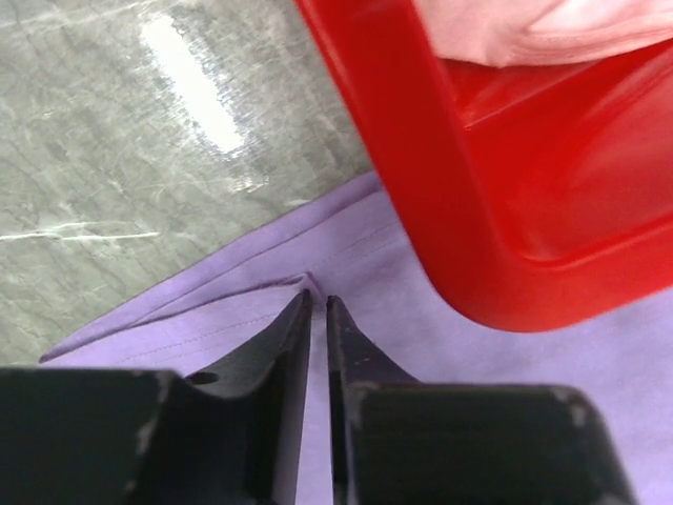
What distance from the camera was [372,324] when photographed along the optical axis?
0.535 feet

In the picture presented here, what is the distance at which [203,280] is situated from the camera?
0.15 meters

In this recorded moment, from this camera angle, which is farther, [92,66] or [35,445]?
[92,66]

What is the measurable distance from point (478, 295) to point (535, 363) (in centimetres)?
12.5

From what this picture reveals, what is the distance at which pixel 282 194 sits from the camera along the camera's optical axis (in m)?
0.14

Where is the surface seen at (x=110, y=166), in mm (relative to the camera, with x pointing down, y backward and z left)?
(-30, -138, 76)

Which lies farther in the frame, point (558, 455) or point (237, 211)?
point (237, 211)

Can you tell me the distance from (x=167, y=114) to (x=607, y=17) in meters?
0.13

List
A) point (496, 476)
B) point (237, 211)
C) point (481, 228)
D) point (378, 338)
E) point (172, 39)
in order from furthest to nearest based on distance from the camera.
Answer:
1. point (378, 338)
2. point (237, 211)
3. point (172, 39)
4. point (481, 228)
5. point (496, 476)

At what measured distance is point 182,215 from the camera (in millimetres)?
145

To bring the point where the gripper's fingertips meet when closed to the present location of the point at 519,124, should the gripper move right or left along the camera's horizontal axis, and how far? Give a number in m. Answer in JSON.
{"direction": "right", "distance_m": 0.061}

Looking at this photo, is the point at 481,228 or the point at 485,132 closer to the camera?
the point at 481,228

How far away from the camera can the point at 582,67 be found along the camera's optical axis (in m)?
0.12

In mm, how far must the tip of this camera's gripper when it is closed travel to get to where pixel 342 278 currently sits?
13

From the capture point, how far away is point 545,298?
0.07 meters

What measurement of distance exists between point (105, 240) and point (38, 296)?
4.0cm

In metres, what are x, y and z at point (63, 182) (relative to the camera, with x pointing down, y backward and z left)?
(-0.025, -0.140, 0.093)

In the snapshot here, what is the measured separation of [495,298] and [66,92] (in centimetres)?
13.9

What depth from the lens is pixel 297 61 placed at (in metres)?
0.12

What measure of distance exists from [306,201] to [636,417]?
0.17 meters

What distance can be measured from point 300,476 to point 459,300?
171mm

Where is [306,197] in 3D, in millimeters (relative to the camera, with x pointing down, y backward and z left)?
(-20, -142, 10)

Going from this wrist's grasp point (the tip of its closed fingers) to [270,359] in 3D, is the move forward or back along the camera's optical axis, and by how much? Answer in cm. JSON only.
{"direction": "back", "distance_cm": 6.2}

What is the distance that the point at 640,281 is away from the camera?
0.07m

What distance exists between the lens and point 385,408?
0.03 m

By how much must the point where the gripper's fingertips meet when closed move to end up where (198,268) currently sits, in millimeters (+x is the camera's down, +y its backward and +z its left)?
(-13, -4, 45)

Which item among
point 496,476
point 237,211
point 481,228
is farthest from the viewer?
point 237,211
